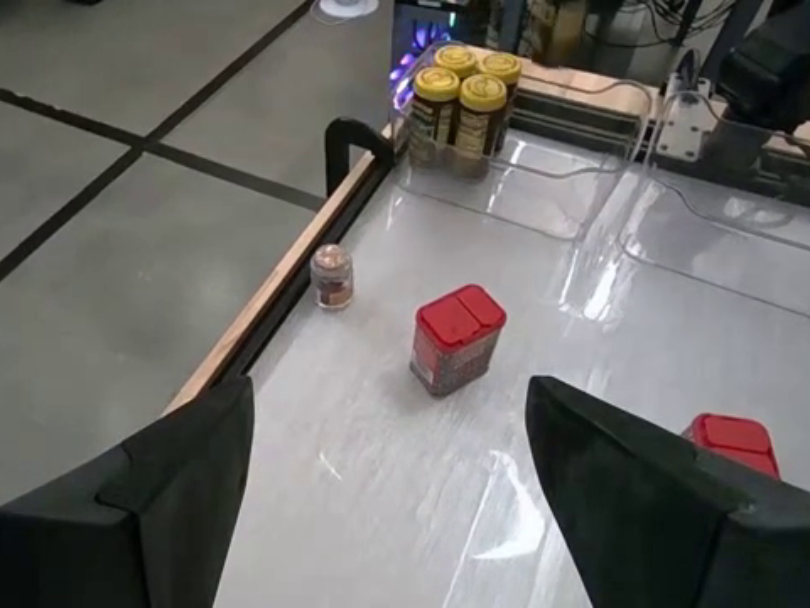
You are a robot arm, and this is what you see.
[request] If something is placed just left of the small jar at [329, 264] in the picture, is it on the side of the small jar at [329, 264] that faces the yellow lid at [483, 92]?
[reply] No
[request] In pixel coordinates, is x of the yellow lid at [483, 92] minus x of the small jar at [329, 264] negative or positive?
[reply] Positive
